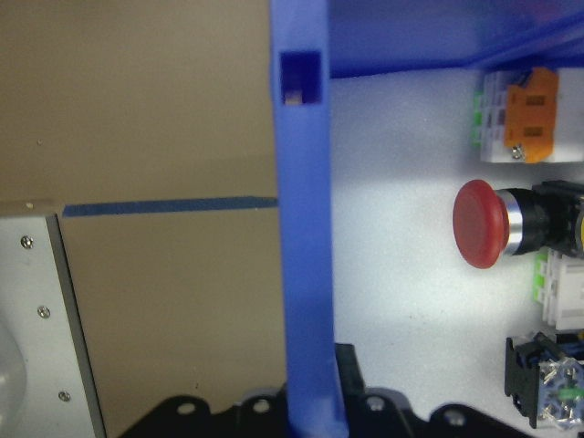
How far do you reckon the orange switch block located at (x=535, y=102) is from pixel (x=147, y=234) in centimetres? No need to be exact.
28 cm

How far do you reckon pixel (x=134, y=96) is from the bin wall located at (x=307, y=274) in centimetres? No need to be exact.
27 cm

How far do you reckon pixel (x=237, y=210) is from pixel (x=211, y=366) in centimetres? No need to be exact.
14 cm

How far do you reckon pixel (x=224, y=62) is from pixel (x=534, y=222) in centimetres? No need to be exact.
23 cm

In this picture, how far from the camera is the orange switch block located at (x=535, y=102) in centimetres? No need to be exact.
23 cm

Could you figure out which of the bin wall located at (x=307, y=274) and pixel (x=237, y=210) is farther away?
pixel (x=237, y=210)

